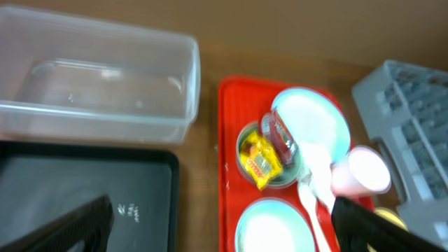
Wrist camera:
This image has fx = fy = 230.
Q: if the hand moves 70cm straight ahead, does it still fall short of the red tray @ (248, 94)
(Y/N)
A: N
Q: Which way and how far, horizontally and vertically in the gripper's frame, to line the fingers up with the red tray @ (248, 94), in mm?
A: Move the gripper 53mm right and 90mm down.
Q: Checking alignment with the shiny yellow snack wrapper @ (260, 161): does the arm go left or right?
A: Confirmed: right.
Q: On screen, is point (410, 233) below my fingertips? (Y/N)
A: Y.
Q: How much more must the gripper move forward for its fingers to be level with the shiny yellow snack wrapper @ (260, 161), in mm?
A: I'd say 233mm.
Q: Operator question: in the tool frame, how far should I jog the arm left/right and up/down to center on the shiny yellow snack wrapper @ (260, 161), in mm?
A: It's 58mm right and 139mm down.
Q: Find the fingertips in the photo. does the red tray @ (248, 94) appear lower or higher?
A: In the photo, the red tray @ (248, 94) appears higher than the fingertips.
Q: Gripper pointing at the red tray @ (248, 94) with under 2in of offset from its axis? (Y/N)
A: N
